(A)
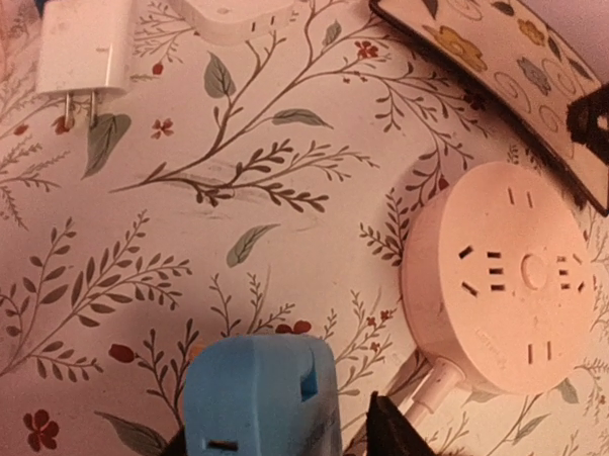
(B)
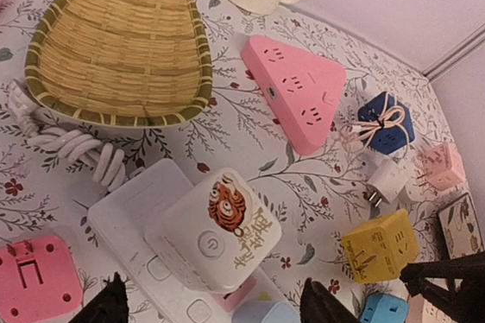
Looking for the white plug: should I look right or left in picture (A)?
left
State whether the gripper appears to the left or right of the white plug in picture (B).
left
